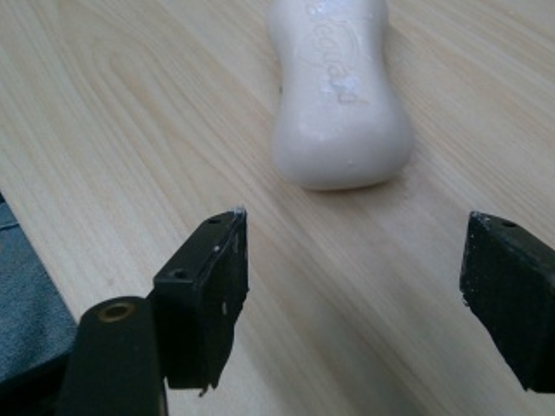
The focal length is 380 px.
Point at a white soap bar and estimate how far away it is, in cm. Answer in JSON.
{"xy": [342, 134], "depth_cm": 12.3}
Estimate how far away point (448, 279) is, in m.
0.14
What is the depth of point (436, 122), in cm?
15.7
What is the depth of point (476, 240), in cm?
9.4
